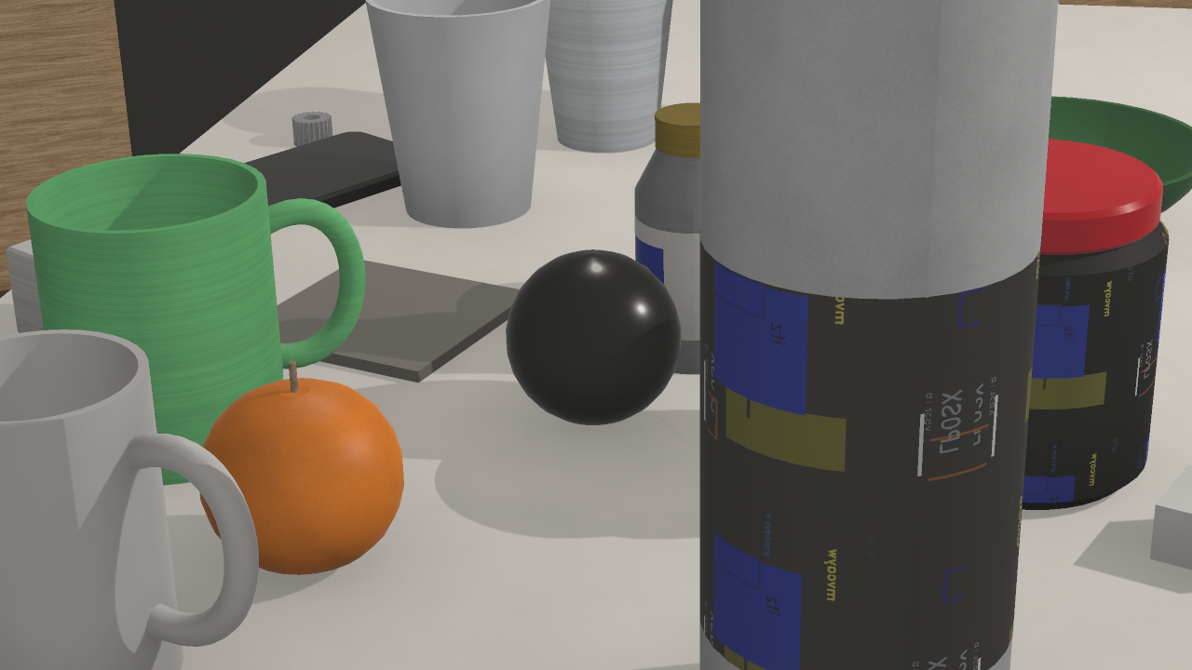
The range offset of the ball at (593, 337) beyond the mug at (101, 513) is 16.0 cm.
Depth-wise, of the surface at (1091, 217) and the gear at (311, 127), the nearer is the surface at (1091, 217).
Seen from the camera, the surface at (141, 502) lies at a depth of 59.5 cm.
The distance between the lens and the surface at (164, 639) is 60.8 cm.
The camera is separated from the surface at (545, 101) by 116.7 cm.
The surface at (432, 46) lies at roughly 93.5 cm from the camera.
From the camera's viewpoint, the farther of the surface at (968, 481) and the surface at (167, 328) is the surface at (167, 328).
